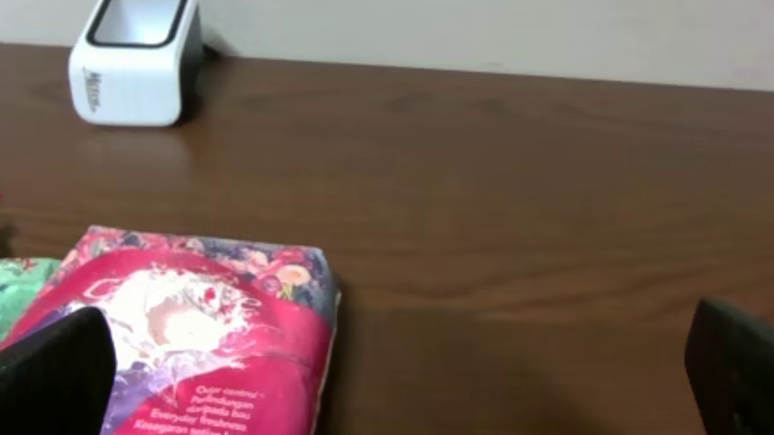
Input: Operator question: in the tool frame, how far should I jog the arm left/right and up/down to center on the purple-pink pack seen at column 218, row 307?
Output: To line the gripper up with the purple-pink pack seen at column 218, row 307 in its own frame, it should move 3 inches left and 3 inches down.
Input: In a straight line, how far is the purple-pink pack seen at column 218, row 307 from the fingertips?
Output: Around 6 inches to the purple-pink pack seen at column 218, row 307.
